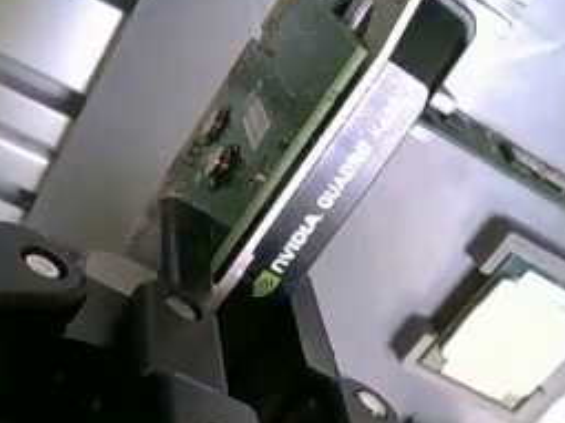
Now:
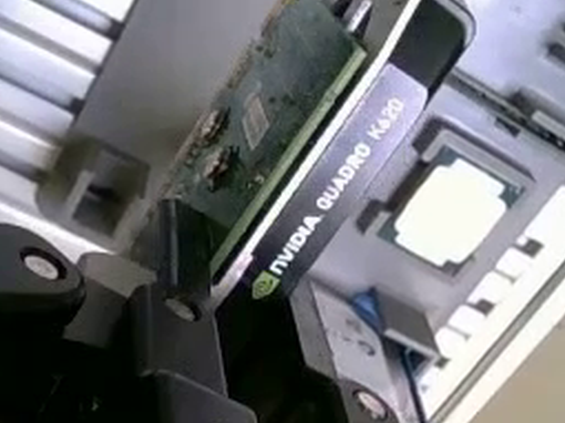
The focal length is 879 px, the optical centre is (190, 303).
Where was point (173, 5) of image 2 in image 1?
[154, 71]
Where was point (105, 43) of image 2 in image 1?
[62, 120]
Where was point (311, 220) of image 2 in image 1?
moved
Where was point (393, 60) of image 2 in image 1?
moved
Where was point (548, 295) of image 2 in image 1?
out of view
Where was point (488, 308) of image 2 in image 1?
out of view
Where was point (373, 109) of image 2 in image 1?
moved
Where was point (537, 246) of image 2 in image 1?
out of view
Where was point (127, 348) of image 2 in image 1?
on the gripper
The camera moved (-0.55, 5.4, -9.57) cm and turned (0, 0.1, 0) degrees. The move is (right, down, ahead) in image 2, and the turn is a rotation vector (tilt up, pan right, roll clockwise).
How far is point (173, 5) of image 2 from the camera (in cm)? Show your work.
Same point in image 1: (154, 71)
Lens distortion: small
Without the rotation = (154, 71) rotated by (0, -0.1, 0) degrees = (152, 71)
Parallax in y = 71 − 5 = 66 px
Pixels from centre = 71 − 303 = -232 px
Depth = (focal length × move down − pixels from centre × move ahead) / parallax = (879 × 5.4 − (-232) × (-9.57)) / 66 = (4746.6 − 2220.24) / 66 = 2526.36 / 66 = 38.3 cm
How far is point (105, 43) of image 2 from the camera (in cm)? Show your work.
Same point in image 1: (62, 120)
Lens distortion: small
Without the rotation = (62, 120) rotated by (0, -0.1, 0) degrees = (60, 120)
Parallax in y = 120 − 43 = 77 px
Pixels from centre = 120 − 303 = -183 px
Depth = (focal length × move down − pixels from centre × move ahead) / parallax = (879 × 5.4 − (-183) × (-9.57)) / 77 = (4746.6 − 1751.31) / 77 = 2995.29 / 77 = 38.9 cm
